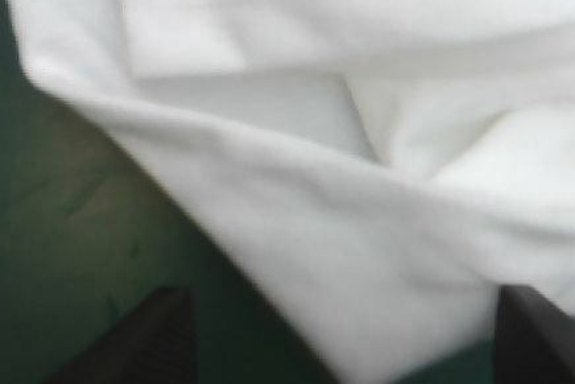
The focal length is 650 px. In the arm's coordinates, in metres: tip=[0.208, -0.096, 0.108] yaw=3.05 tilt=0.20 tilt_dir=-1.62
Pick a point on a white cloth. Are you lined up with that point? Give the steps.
White cloth: pixel (420, 93)
Going straight down, the gripper lands at: (351, 314)
Error right in the image: about 0.015 m
Error up in the image: about 0.043 m
Image right, in the arm's axes = (cos(yaw), sin(yaw)) = (cos(3.05), sin(3.05)) = (-0.996, 0.091)
Image up, in the arm's axes = (-sin(yaw), cos(yaw)) = (-0.091, -0.996)
Move = error right * image right + error up * image up = 0.015 * (-0.996, 0.091) + 0.043 * (-0.091, -0.996) = (-0.019, -0.041) m
Goal = tip + move = (0.208, -0.096) + (-0.019, -0.041) = (0.189, -0.137) m
Distance to move = sqrt((-0.019)^2 + (-0.041)^2) = 0.045 m
Lined up (within 0.02 m)? 0.045 >= 0.02, so no
